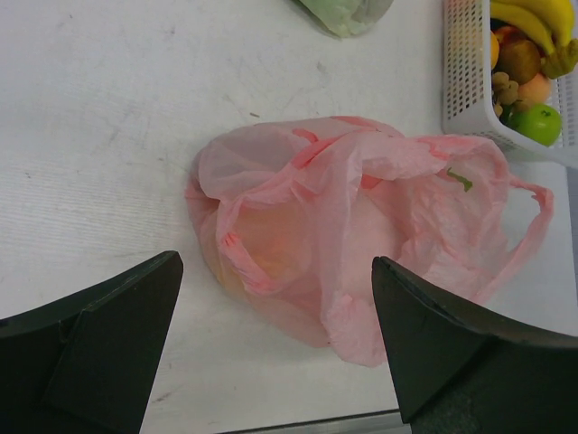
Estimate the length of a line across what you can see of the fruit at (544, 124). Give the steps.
Physical size ≈ 6.8 cm
Opposite edges: (520, 113), (560, 132)
Size in the image = sqrt((560 - 520)^2 + (132 - 113)^2) = 44 px
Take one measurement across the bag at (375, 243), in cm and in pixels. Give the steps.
Physical size ≈ 38.8 cm
Opposite edges: (190, 213), (520, 267)
Size in the image = sqrt((520 - 190)^2 + (267 - 213)^2) = 334 px
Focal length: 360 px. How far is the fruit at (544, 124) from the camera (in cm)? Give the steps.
Depth = focal length * physical size / size in the image = 360 * 6.8 / 44 = 55.6 cm
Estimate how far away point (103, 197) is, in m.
0.331
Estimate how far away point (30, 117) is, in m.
0.312
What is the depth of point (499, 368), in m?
0.059
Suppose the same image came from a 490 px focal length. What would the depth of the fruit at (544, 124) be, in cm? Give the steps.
Depth = focal length * physical size / size in the image = 490 * 6.8 / 44 = 75.7 cm
